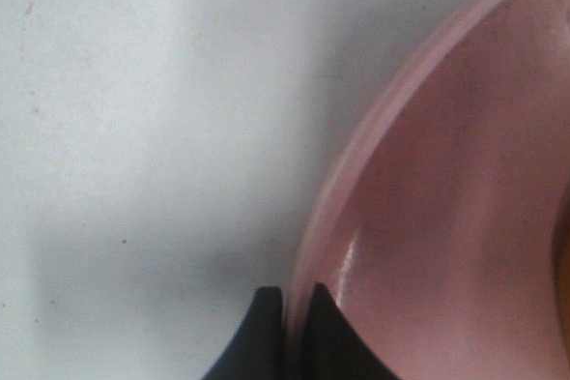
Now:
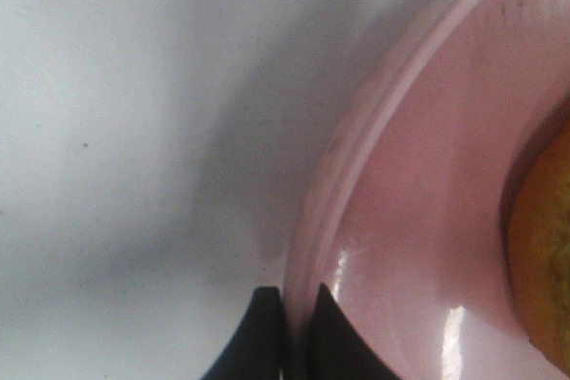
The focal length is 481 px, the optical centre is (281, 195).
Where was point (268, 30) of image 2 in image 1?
[281, 133]
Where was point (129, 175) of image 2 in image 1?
[154, 272]
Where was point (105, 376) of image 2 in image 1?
out of view
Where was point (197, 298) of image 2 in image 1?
out of view
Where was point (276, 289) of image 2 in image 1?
on the gripper
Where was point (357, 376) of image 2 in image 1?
on the gripper
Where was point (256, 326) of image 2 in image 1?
on the gripper
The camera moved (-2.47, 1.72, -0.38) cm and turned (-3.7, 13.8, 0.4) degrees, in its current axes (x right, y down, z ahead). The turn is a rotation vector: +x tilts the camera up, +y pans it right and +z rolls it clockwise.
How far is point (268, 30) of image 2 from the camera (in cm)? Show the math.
Same point in image 1: (281, 133)
Lens distortion: small
Corrected for the turn = (281, 133) rotated by (3.7, -13.8, -0.4) degrees = (162, 99)
Parallax in x = 162 − 268 = -106 px
Pixels from centre = 162 − 281 = -119 px
Depth = (focal length × move right − pixels from centre × move ahead) / parallax = (481 × (-2.47) − (-119) × (-0.38)) / (-106) = (-1188.07 − 45.22) / (-106) = -1233.29 / (-106) = 11.6 cm
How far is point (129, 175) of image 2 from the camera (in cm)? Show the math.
Same point in image 1: (154, 272)
Lens distortion: small
Corrected for the turn = (154, 272) rotated by (3.7, -13.8, -0.4) degrees = (21, 248)
Parallax in x = 21 − 129 = -108 px
Pixels from centre = 21 − 281 = -260 px
Depth = (focal length × move right − pixels from centre × move ahead) / parallax = (481 × (-2.47) − (-260) × (-0.38)) / (-108) = (-1188.07 − 98.8) / (-108) = -1286.87 / (-108) = 11.9 cm
